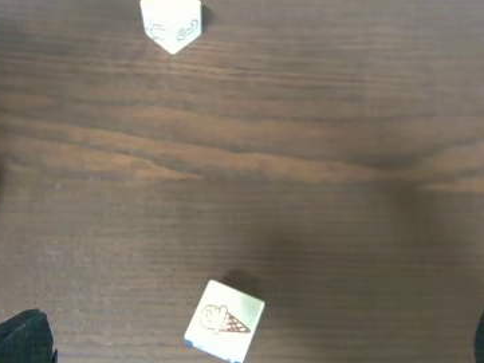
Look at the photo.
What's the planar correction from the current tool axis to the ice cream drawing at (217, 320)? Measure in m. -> left 0.019 meters; down 0.074 meters
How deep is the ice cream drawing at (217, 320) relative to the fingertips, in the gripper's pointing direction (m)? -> 0.090 meters
